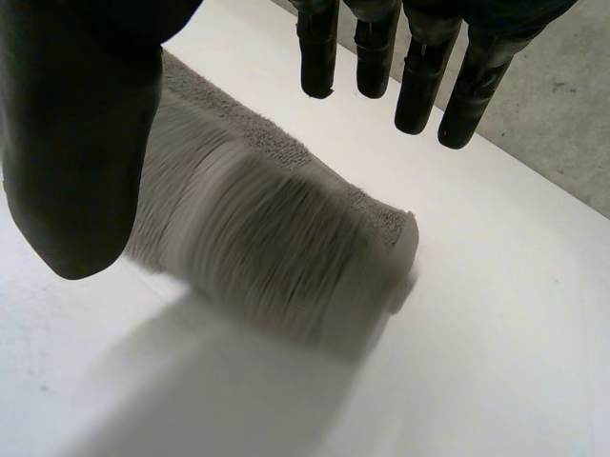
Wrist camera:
How far from the camera would you say point x=528, y=188 is? (in millimetres) Just the number. Answer: 515
How far from the camera would you say point x=542, y=153 is? (in millimetres) Just the number. Answer: 541
How far from the camera would you say point x=559, y=108 is? (in millimetres) Just the number. Answer: 508
How far from the camera would you say point x=584, y=237 is? (in millimetres) Just the number. Answer: 489
How far from the camera would you say point x=526, y=96 is? (in millimetres) Just the number. Answer: 522
